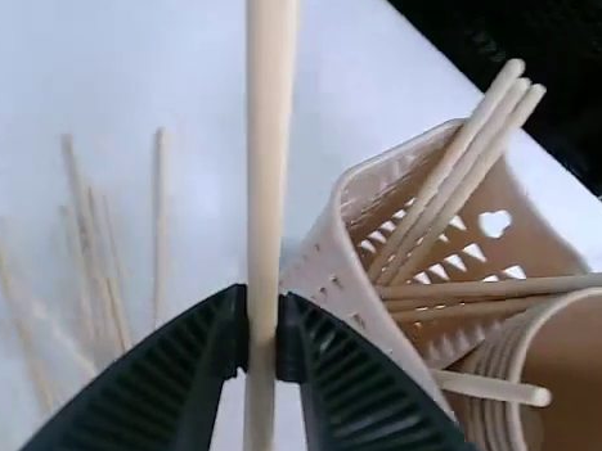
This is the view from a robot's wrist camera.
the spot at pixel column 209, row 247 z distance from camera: 34.5 cm.
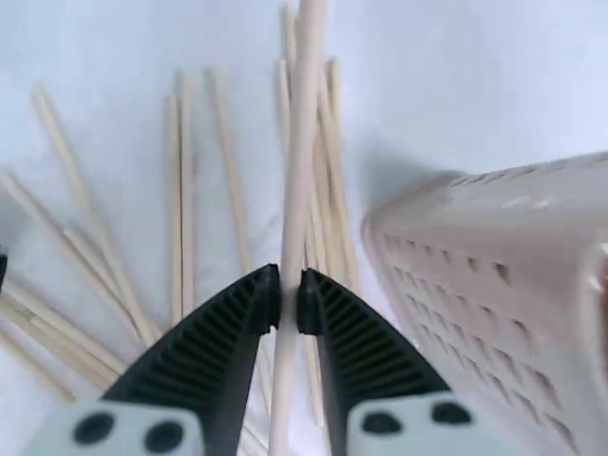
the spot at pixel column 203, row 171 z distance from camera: 22.0 cm.
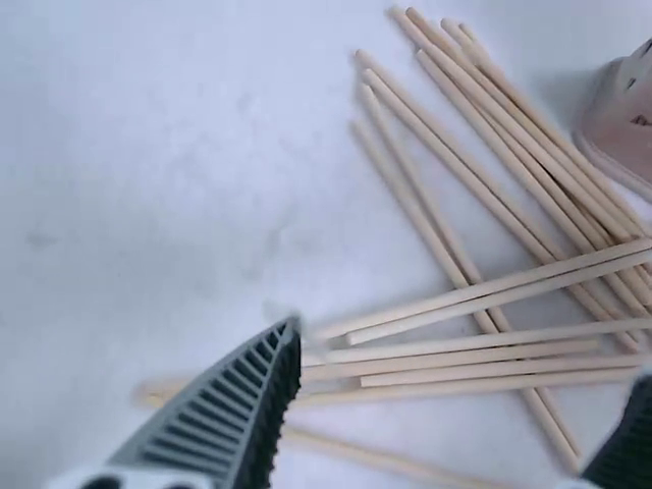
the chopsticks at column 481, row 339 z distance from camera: 19.5 cm.
